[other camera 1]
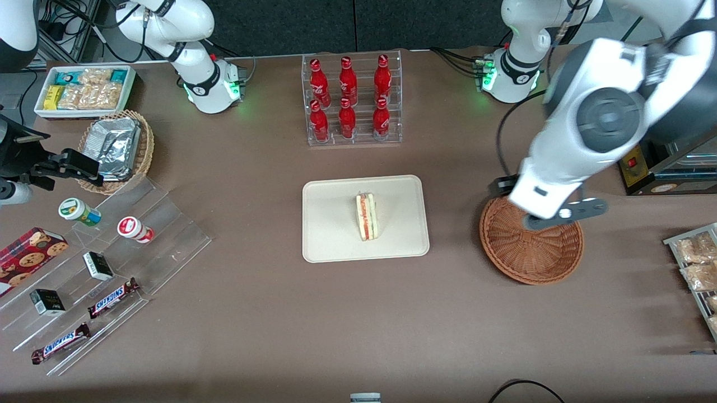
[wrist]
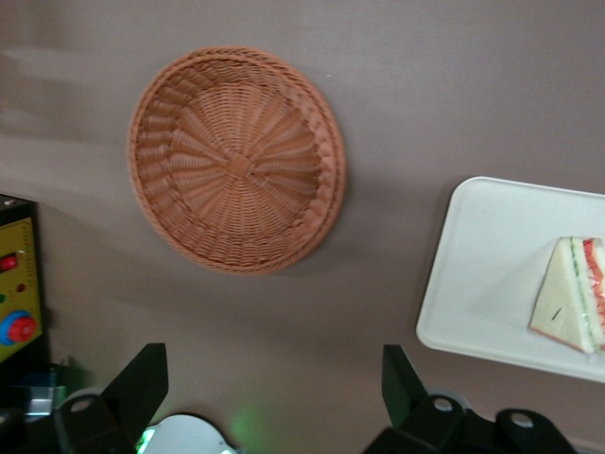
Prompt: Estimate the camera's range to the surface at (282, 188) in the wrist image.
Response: About 512 mm.

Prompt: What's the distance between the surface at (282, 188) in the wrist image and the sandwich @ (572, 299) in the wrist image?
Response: About 400 mm.

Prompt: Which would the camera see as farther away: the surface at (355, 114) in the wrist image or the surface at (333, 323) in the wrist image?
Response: The surface at (333, 323) in the wrist image.

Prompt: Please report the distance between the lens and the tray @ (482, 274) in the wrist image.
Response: About 511 mm.

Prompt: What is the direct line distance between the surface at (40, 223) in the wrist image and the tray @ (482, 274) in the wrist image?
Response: About 711 mm.

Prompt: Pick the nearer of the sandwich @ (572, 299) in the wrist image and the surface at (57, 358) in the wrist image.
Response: The sandwich @ (572, 299) in the wrist image.

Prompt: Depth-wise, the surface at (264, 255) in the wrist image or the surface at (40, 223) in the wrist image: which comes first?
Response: The surface at (264, 255) in the wrist image.

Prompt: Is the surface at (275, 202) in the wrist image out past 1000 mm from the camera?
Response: Nope.

